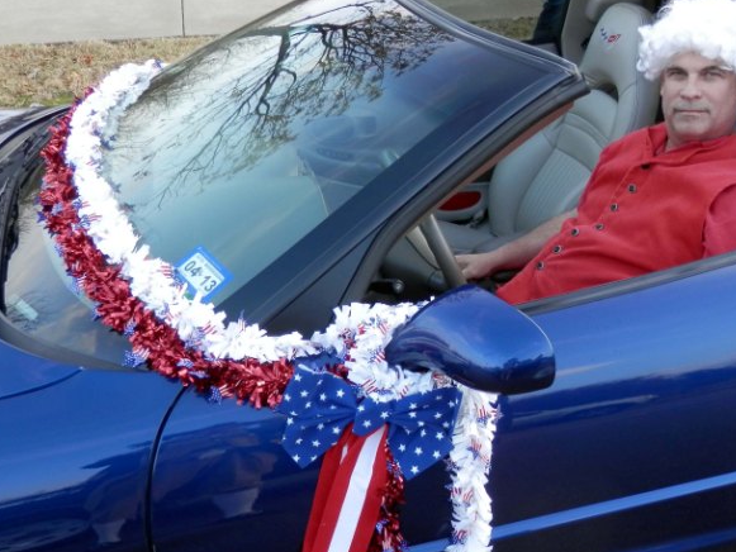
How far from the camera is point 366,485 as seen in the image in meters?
1.67

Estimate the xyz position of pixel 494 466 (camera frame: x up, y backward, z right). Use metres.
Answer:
(-0.32, -1.73, 0.21)

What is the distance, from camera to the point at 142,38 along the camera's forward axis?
669 centimetres

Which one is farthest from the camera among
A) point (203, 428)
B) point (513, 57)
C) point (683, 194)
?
point (683, 194)

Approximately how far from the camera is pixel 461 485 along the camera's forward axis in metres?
1.71

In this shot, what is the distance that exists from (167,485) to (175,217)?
56cm

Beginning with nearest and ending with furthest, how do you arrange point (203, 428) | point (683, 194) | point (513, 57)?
point (203, 428)
point (513, 57)
point (683, 194)

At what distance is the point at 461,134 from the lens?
1.82 meters

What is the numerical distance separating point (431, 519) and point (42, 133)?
1.55m

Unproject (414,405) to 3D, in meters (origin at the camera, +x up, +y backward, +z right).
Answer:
(-0.21, -1.68, 0.08)

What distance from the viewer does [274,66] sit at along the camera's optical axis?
2.30 m

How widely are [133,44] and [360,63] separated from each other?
4700mm

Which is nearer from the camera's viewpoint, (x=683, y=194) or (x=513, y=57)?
(x=513, y=57)

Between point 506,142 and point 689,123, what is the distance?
805 mm

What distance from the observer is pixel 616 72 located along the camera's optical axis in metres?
2.90

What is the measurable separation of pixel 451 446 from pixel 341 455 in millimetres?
179

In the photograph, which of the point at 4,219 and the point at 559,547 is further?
the point at 4,219

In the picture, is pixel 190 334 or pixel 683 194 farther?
pixel 683 194

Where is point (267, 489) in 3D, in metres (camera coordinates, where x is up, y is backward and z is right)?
(-0.34, -1.66, -0.16)

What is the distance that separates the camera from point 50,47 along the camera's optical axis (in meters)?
6.55

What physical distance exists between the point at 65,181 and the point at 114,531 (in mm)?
853

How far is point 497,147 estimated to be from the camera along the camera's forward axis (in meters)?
1.81

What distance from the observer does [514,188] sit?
9.96ft
